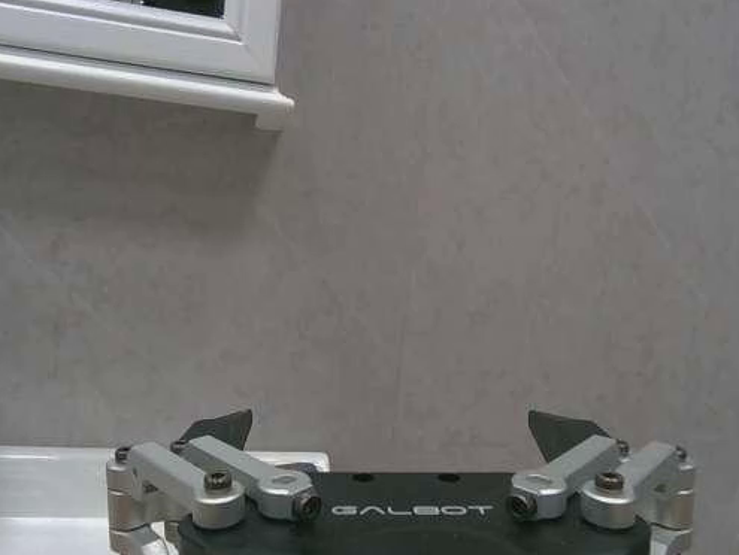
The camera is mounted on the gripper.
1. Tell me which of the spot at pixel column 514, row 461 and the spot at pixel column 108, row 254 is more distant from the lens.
the spot at pixel column 514, row 461
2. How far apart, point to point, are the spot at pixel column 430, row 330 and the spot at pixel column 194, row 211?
30.4 centimeters
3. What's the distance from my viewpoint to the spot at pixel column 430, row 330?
70.5 centimeters
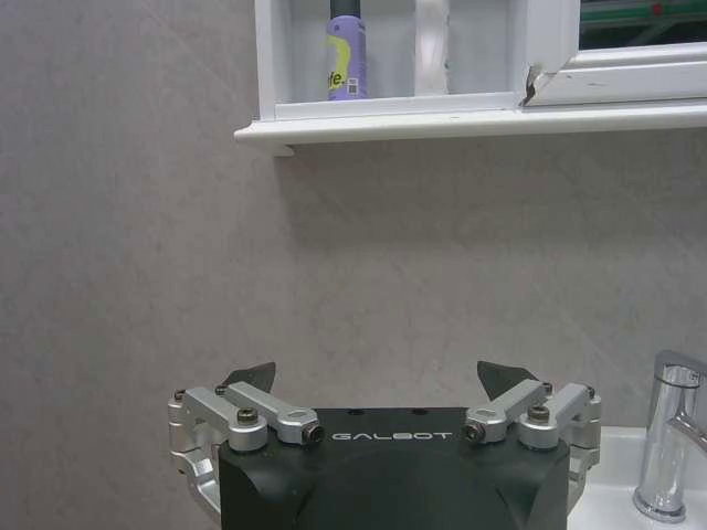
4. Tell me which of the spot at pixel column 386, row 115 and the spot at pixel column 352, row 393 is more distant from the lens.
the spot at pixel column 352, row 393
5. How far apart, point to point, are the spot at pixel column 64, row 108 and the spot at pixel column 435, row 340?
60.3 centimeters
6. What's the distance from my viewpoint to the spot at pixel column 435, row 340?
57.3 centimeters
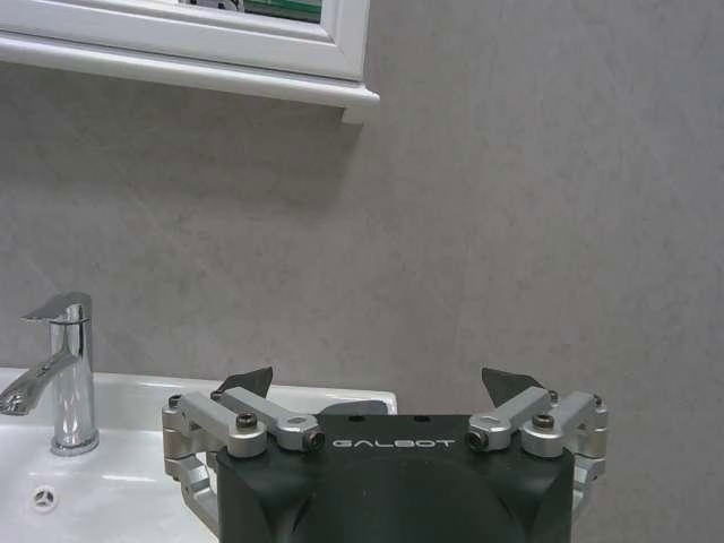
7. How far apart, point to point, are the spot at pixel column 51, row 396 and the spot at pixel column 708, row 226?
94.1 centimeters
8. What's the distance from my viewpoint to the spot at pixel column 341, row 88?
45.6 centimeters
